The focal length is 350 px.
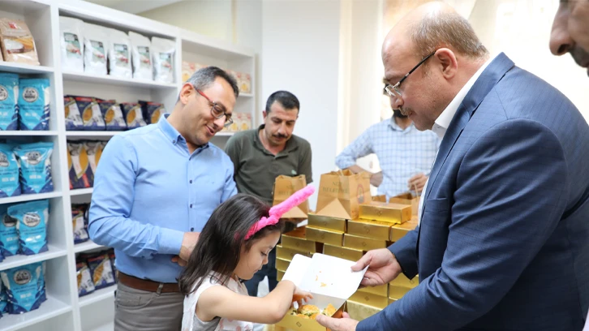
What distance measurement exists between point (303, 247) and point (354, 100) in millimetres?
1957

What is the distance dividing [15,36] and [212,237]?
1.91 m

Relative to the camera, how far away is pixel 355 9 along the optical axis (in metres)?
3.26

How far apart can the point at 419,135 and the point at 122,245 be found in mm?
2126

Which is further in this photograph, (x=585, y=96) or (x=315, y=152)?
(x=315, y=152)

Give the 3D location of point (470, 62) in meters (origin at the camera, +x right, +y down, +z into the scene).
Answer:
(0.44, -0.26, 0.86)

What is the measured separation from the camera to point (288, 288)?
3.78 feet

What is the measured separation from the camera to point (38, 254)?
2.20m

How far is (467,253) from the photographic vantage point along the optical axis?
27.6 inches

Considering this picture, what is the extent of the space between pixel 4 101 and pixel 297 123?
2.18 meters

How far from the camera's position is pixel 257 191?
2.35 m

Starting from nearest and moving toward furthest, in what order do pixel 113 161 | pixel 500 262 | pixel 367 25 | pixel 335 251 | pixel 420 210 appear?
1. pixel 500 262
2. pixel 420 210
3. pixel 113 161
4. pixel 335 251
5. pixel 367 25

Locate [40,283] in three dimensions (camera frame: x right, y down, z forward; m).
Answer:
(-1.68, 0.78, 2.29)

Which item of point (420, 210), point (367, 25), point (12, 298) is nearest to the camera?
point (420, 210)

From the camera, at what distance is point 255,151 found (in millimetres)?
2387

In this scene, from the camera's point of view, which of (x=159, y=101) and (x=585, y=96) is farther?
(x=159, y=101)

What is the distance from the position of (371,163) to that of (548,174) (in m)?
2.67

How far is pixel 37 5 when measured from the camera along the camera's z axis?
6.97 feet

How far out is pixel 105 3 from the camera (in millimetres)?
3916

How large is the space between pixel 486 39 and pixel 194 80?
243cm

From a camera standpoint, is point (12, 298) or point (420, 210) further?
point (12, 298)

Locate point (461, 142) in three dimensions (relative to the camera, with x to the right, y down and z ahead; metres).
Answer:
(0.36, -0.05, 0.74)

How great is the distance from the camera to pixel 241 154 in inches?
93.6
